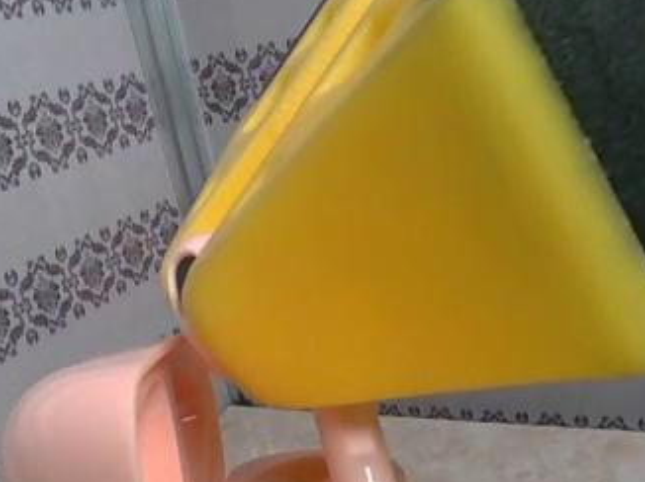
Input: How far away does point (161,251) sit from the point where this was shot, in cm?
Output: 83.2 cm
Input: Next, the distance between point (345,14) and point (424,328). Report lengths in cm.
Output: 4.8 cm
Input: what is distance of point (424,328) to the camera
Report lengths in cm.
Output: 6.3 cm
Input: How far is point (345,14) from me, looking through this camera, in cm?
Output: 9.6 cm
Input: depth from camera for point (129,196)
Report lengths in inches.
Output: 31.4 in
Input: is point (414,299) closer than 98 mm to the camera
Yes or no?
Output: yes
